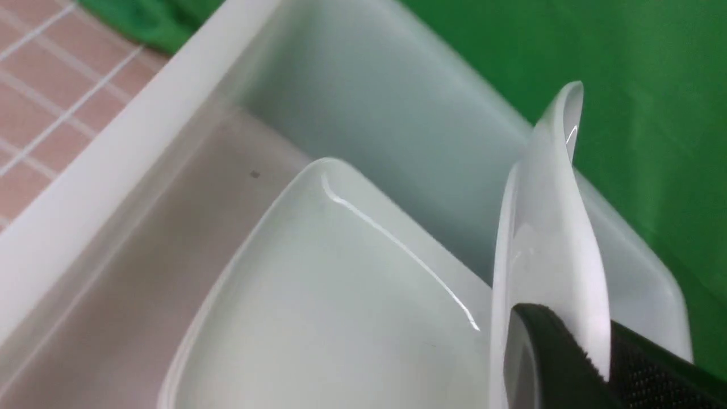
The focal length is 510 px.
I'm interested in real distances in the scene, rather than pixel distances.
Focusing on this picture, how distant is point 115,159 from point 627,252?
14.27 inches

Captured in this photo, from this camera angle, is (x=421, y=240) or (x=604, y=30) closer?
(x=604, y=30)

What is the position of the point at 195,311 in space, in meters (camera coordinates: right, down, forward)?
(-0.103, 0.060, 0.310)

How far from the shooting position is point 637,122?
357mm

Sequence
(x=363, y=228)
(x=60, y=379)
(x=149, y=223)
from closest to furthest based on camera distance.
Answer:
(x=60, y=379), (x=149, y=223), (x=363, y=228)

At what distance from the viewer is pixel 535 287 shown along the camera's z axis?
0.422 feet

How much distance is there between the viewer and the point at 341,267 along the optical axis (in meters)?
0.36

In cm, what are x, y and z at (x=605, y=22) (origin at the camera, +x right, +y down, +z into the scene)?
(14.8, -11.6, 31.8)

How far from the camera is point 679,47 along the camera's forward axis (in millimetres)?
315

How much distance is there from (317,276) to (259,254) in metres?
0.05

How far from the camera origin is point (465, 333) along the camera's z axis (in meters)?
0.41

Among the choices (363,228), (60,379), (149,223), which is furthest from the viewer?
(363,228)

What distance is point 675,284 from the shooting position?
0.41 metres

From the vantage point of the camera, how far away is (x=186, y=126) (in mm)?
210

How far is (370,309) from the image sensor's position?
36.5 centimetres

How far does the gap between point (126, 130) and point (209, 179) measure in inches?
6.61

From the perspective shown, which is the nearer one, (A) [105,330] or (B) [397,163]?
(A) [105,330]

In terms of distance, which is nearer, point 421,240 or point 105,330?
point 105,330

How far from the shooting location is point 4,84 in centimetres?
29.4

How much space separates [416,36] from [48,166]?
23.0 centimetres

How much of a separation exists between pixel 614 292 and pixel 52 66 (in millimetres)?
438

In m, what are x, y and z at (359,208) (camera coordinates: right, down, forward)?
(-0.005, -0.002, 0.378)
